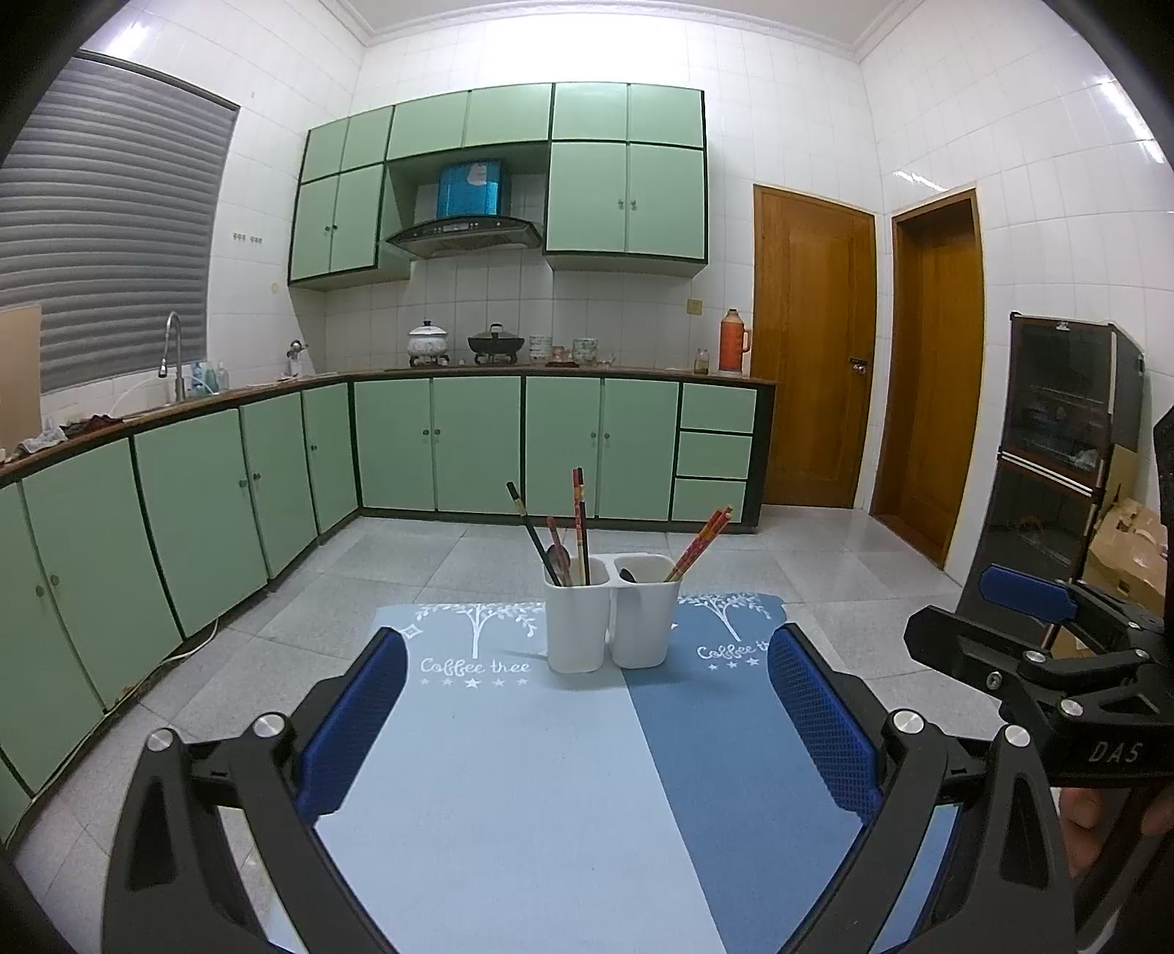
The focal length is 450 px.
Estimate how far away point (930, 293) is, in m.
1.958
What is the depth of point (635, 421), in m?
2.066
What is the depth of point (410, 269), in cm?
233.5
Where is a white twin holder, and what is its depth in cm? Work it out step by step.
Position in the image: (637, 610)
Edge pixels: (547, 615), (674, 611)
Apparent size = √((674 - 547)² + (615 - 611)²) = 127 px
True size ≈ 14.1 cm
Depth = focal length · true size / apparent size = 450 · 14.1 / 127 = 50.0 cm
